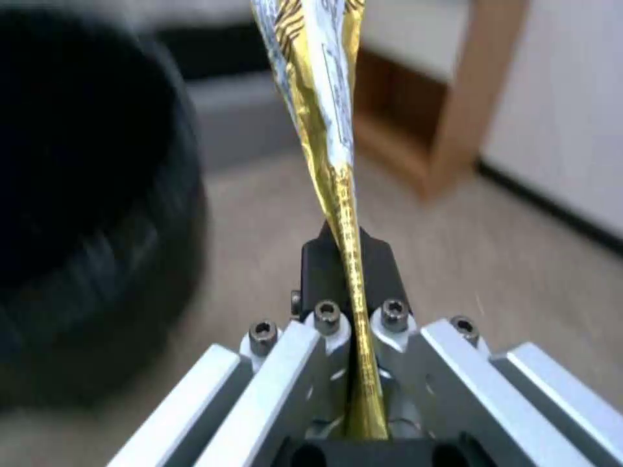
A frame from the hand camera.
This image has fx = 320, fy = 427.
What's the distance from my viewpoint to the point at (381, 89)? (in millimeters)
Roughly 1108 millimeters from the viewpoint.
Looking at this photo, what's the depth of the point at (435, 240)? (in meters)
0.716 meters from the camera.
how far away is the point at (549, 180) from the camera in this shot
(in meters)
The depth is 0.940 meters.
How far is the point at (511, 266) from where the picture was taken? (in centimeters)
Roughly 67.3 centimeters from the viewpoint.
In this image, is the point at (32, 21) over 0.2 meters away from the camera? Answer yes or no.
yes
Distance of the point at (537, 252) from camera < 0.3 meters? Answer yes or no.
no
